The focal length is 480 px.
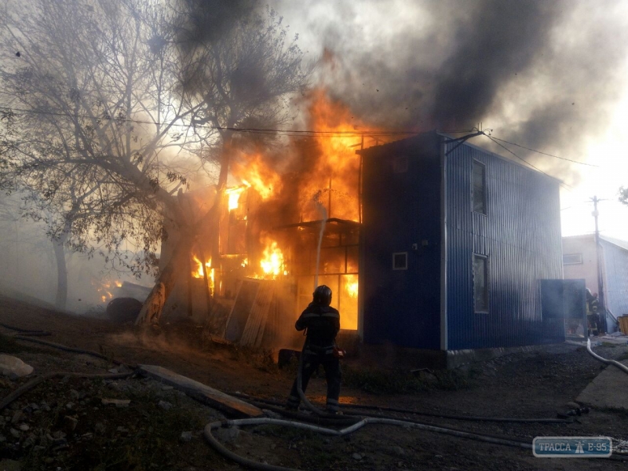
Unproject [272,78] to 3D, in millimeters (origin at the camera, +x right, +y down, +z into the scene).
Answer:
(-1441, -5375, 16422)

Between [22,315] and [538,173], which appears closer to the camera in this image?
[22,315]

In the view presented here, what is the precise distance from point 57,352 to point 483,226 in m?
11.1

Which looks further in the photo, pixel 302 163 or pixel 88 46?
pixel 302 163

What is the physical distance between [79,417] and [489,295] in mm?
11642

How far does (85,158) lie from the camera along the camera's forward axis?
14.2m

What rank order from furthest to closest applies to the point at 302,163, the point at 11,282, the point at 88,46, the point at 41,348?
the point at 11,282
the point at 302,163
the point at 88,46
the point at 41,348

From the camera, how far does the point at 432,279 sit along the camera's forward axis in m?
12.2

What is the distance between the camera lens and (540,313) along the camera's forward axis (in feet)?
53.7

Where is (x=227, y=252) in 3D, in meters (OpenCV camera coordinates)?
(-3.33, 0.65, 18.36)

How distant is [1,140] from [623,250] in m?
32.2

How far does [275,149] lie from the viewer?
56.0 feet

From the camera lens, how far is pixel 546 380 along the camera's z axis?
1153 cm

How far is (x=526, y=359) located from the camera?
1369 centimetres

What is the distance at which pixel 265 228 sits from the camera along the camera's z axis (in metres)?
16.6

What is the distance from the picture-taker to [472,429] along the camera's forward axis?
6.92 m

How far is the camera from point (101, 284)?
4294cm

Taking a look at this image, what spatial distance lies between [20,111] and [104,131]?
2205 millimetres

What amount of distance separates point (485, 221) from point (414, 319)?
3890 mm

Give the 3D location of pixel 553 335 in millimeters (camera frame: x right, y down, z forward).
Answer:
(8466, 3533, 16891)

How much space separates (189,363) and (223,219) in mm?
8832

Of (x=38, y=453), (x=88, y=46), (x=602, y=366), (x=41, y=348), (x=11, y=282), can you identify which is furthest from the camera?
(x=11, y=282)

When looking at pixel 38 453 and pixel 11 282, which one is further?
pixel 11 282
